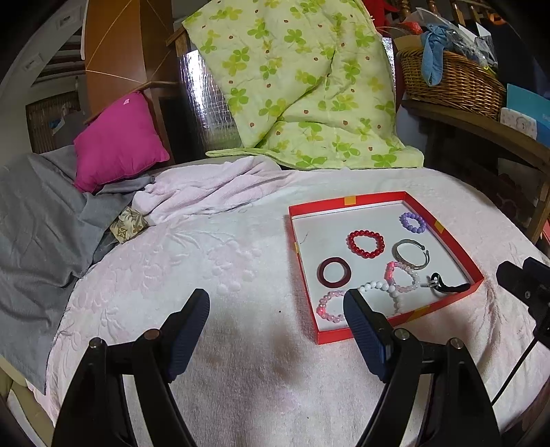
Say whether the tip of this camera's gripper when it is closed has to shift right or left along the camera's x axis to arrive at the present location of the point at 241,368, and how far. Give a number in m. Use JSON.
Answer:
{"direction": "left", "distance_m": 0.037}

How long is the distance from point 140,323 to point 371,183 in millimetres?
603

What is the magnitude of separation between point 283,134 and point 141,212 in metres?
0.606

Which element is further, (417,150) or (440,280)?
(417,150)

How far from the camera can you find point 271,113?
74.4 centimetres

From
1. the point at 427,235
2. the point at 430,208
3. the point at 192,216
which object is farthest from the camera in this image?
the point at 192,216

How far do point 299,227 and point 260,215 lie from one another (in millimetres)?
111

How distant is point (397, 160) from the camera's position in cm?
60.1

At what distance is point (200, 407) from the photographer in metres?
0.160

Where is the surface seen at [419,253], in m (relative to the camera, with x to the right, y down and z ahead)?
(0.232, 0.028, 0.281)

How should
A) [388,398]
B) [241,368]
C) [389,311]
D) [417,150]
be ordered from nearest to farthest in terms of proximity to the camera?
[388,398], [241,368], [389,311], [417,150]

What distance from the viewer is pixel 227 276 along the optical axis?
31.6cm

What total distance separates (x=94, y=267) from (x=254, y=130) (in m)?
0.756

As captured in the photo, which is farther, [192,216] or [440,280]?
[192,216]

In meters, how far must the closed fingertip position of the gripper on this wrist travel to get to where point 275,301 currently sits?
0.152

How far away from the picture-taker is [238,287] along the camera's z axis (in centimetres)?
29.7

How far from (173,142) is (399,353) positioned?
1025mm

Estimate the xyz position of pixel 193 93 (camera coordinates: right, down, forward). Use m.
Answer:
(-0.391, -0.683, 0.789)

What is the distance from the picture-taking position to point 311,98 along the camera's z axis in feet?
2.429

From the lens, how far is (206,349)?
0.720 feet

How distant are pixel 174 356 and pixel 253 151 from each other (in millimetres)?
699

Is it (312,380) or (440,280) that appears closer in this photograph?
(312,380)

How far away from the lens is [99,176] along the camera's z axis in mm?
510

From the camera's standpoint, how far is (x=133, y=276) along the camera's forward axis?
0.344 metres

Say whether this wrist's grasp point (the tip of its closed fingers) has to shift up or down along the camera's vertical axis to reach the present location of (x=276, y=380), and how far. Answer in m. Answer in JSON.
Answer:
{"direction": "down", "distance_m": 0.117}

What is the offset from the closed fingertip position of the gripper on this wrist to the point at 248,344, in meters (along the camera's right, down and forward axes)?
(-0.030, 0.092, 0.093)

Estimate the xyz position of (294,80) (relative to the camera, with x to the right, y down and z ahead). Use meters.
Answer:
(0.079, -0.622, 0.673)
